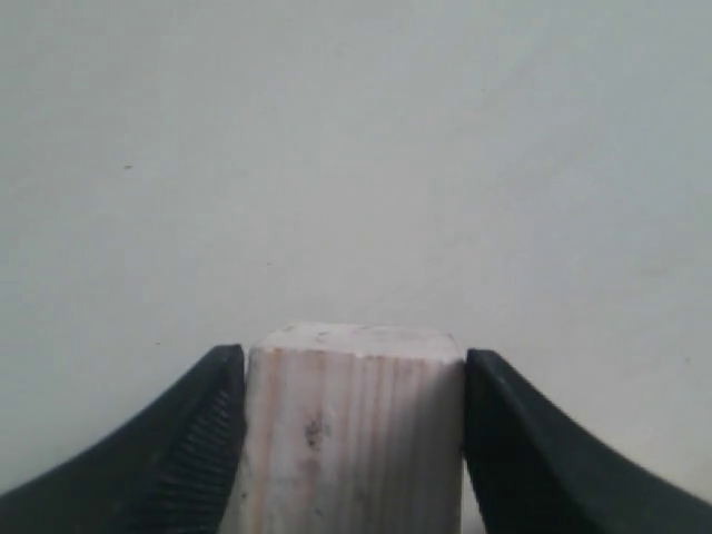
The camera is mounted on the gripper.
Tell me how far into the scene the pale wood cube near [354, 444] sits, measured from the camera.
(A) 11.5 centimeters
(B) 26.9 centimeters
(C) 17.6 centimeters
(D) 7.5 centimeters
A
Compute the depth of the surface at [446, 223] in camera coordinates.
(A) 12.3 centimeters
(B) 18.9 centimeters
B
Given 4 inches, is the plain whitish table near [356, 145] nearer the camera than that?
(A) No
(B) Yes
A
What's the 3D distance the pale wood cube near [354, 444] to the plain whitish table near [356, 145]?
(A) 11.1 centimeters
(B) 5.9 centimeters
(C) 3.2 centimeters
A
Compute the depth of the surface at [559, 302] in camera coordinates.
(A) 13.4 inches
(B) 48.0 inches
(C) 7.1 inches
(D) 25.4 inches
C
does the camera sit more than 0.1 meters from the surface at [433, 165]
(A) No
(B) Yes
B
